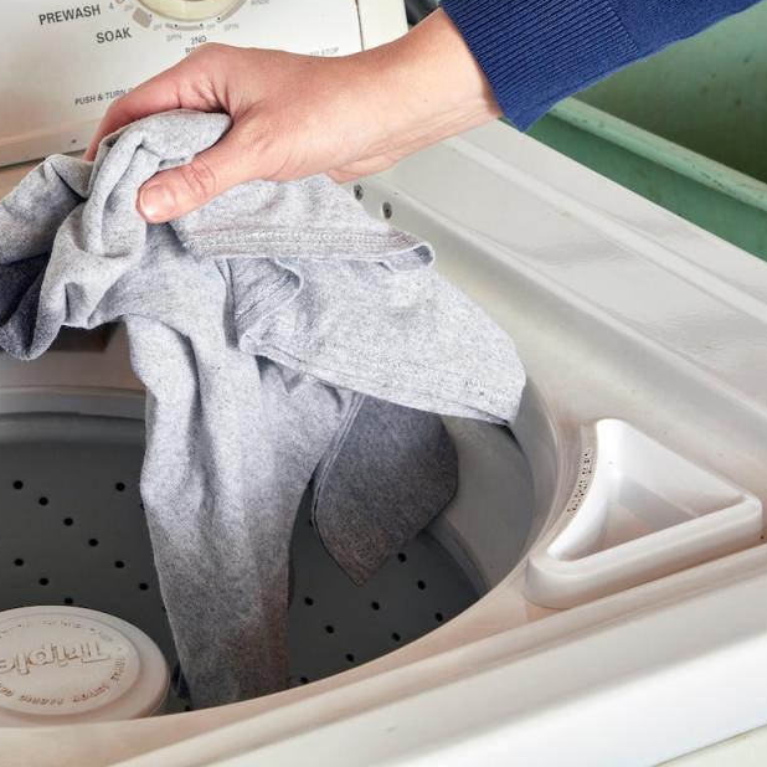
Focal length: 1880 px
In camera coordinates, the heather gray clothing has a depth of 0.956 metres.
